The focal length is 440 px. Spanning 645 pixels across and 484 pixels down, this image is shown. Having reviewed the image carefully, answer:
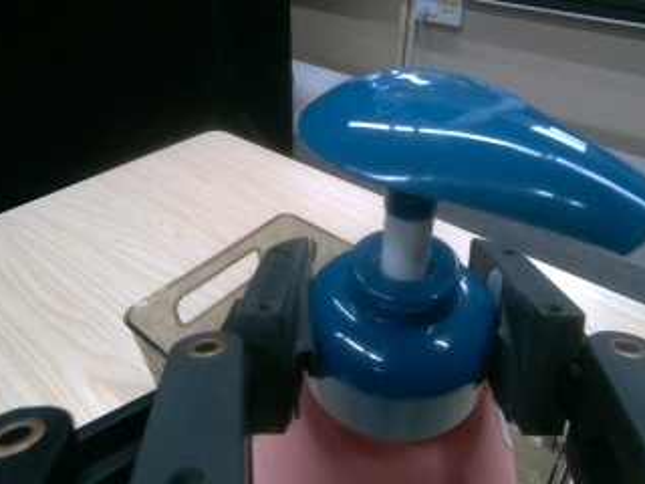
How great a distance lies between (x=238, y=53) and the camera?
137.1cm

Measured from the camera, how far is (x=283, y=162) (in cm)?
60.1

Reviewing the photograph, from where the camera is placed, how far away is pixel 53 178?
1.091 m

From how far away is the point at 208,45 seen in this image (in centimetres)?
134.6

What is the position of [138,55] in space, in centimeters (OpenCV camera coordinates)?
(-47.4, -48.2, 115.4)

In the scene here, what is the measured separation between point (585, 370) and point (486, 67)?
1558 millimetres

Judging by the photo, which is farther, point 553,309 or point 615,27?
point 615,27

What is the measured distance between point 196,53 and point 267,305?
1413mm

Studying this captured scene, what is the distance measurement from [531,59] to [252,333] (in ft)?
4.980

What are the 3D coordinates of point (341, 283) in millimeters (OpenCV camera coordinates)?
(4, 8, 81)

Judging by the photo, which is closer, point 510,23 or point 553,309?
point 553,309

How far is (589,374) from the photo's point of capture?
0.064 m

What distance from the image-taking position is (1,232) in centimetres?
48.3

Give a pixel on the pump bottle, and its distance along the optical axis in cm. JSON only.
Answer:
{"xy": [404, 353], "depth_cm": 7.2}

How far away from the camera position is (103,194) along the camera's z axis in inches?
21.25

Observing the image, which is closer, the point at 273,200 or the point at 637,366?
the point at 637,366

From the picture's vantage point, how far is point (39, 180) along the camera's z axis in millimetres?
1063

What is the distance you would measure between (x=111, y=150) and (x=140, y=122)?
11.1 centimetres
